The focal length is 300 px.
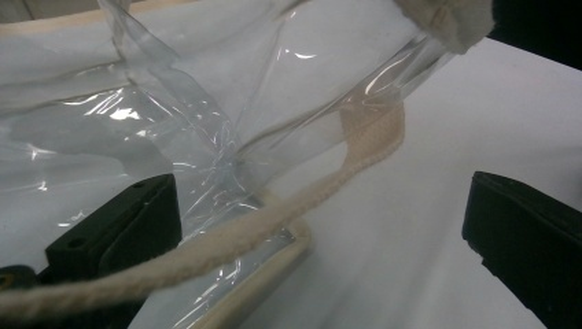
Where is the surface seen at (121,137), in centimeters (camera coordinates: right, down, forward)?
(-12.8, -2.0, 22.3)

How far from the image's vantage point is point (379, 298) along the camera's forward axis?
0.528 feet

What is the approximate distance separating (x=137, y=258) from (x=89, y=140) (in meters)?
0.193

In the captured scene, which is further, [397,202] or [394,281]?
[397,202]

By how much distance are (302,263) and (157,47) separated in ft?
0.964

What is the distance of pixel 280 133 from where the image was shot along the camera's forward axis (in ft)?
0.821

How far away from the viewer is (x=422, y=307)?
16.0 cm

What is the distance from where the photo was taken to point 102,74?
28.1 cm

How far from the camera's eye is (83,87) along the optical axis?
263 millimetres

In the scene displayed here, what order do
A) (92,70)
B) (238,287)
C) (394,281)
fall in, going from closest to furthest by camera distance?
(238,287) → (394,281) → (92,70)

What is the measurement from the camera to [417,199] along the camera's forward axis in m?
0.216

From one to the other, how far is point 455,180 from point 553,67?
0.344 metres

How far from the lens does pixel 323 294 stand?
6.25 inches

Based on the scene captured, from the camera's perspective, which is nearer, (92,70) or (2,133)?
(2,133)

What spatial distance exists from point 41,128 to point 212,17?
0.266 m

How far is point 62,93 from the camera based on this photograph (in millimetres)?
254

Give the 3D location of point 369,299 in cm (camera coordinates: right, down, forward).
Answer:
(4.2, 7.3, 16.0)
